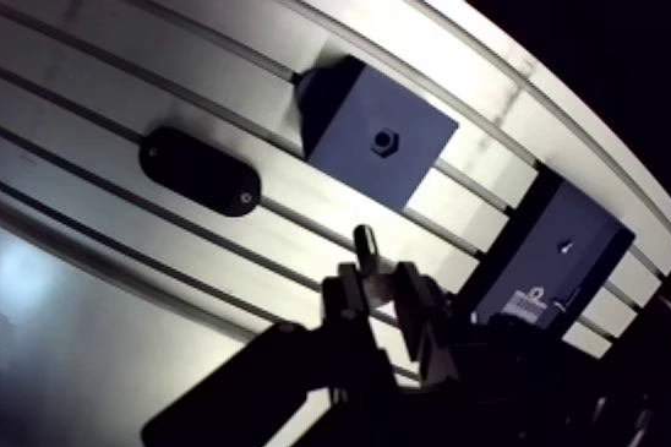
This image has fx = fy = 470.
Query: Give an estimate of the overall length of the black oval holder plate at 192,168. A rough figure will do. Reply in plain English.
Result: 10 cm, roughly.
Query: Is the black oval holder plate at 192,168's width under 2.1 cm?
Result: no
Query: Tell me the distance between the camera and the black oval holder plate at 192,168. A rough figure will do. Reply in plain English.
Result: Around 35 cm.
